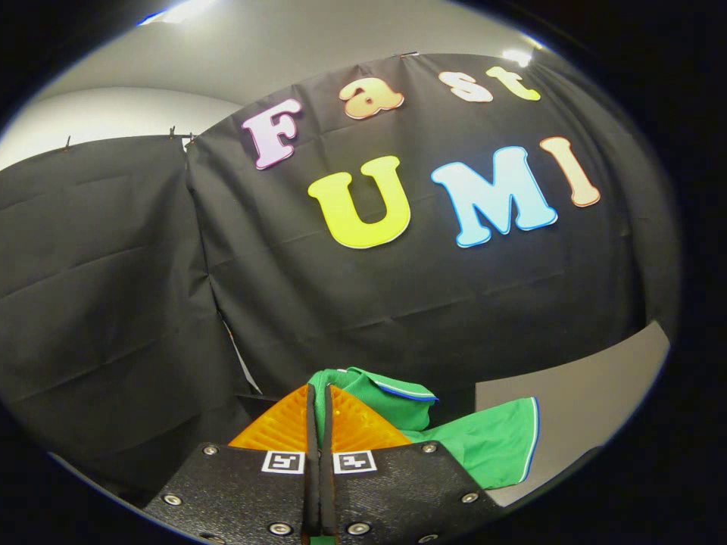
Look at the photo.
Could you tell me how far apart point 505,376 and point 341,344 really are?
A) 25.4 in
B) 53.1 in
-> A
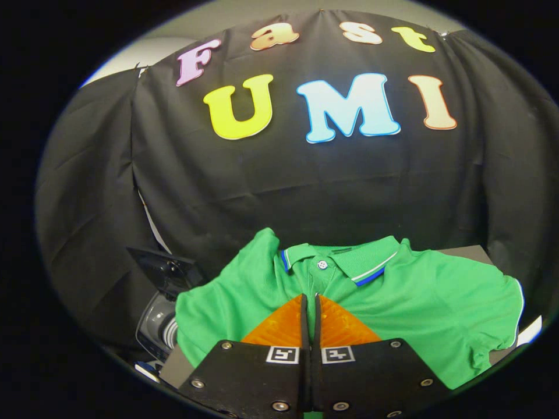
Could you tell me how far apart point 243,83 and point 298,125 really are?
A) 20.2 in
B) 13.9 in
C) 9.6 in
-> B
